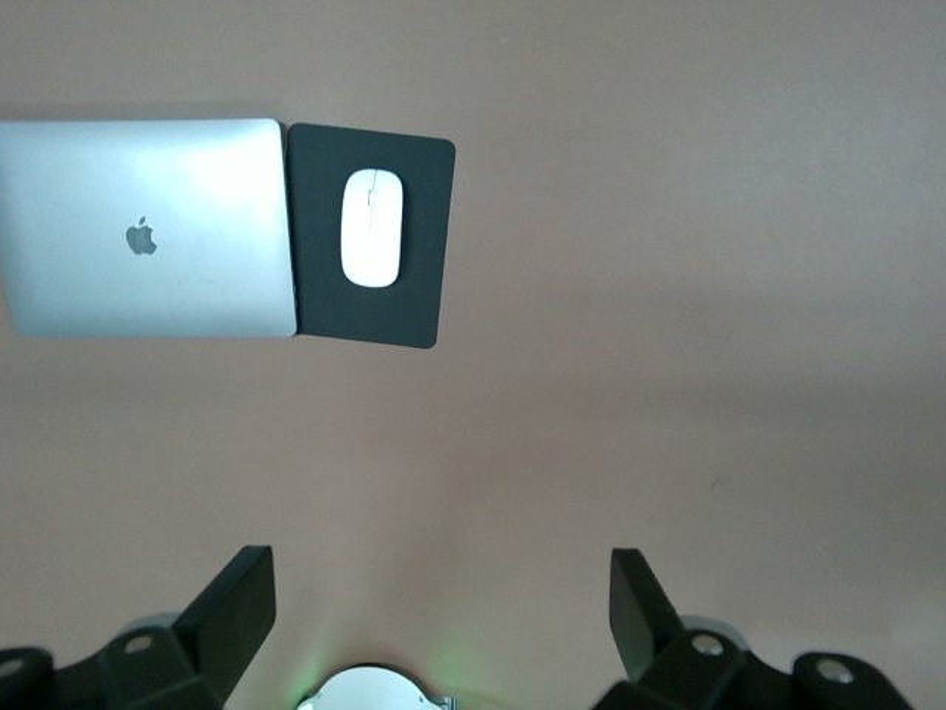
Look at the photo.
Query: Which side of centre, left or right, is the only one the silver laptop is present in?
Result: left
Query: Reading the image from its left edge, does the silver laptop come later than the mouse?
Result: no
